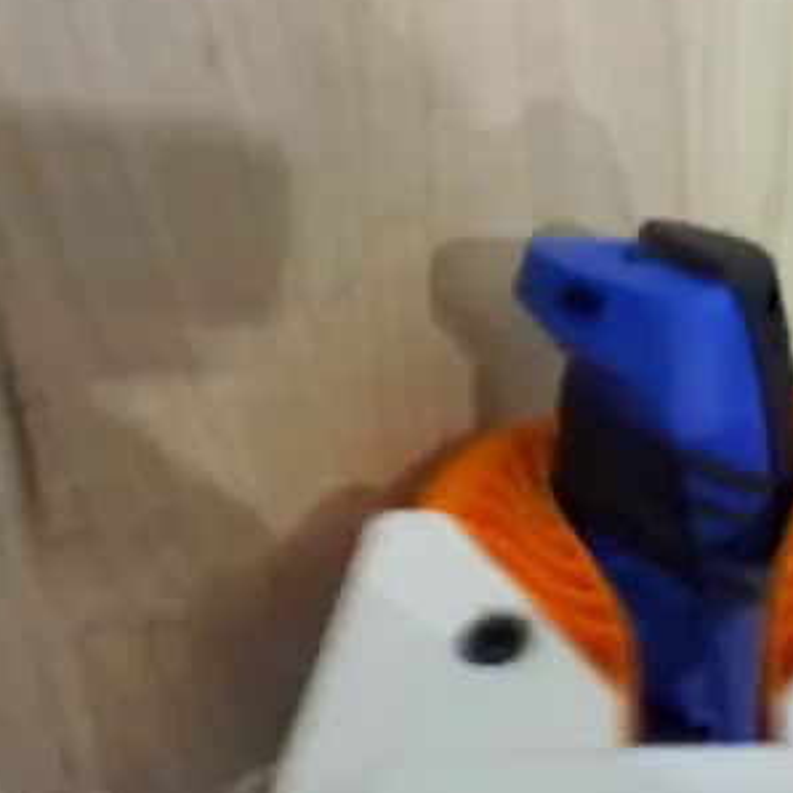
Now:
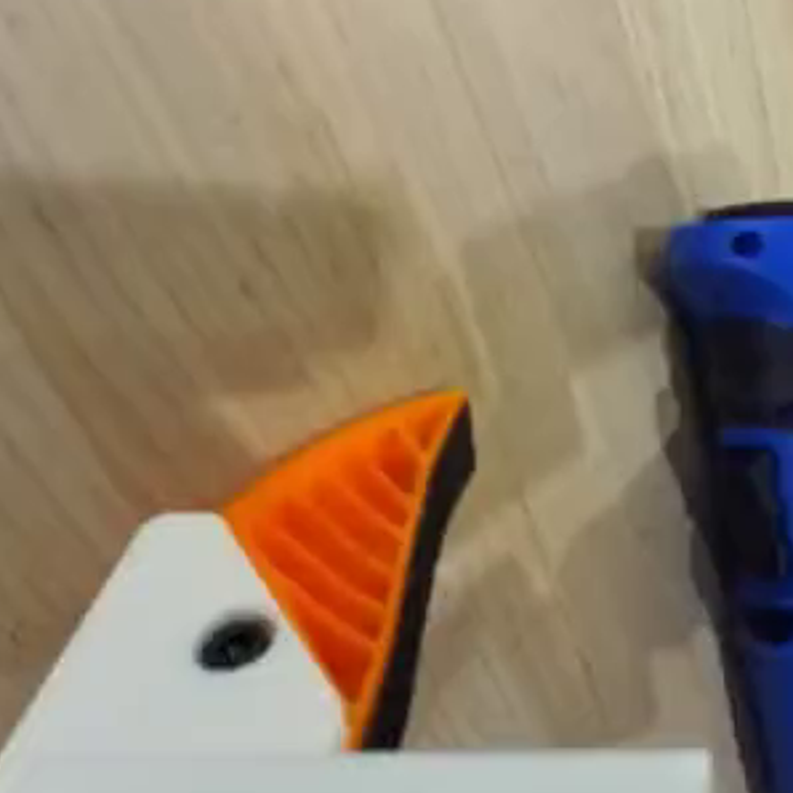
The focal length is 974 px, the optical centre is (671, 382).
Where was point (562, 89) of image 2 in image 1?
[609, 10]
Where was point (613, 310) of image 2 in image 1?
hidden
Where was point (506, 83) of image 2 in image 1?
out of view
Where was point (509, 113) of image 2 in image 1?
[552, 8]
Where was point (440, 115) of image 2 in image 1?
out of view
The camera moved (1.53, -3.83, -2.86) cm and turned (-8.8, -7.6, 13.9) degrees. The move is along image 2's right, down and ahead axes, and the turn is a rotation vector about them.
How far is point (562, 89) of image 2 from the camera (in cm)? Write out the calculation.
Match in image 1: (609, 10)
Lens distortion: small
Without the rotation = (609, 10) rotated by (8.8, 7.6, -13.9) degrees = (625, -157)
Shift in y = -157 − 89 = -246 px
Pixels from centre = -157 − 382 = -539 px
Depth = (focal length × move down − pixels from centre × move ahead) / shift = (974 × (-3.83) − (-539) × (-2.86)) / (-246) = (-3730.42 − 1541.54) / (-246) = -5271.96 / (-246) = 21.4 cm
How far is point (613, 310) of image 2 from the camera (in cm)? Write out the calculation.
Match in image 1: hidden, so can't triangulate
Estimated depth ≈ 23.1 cm
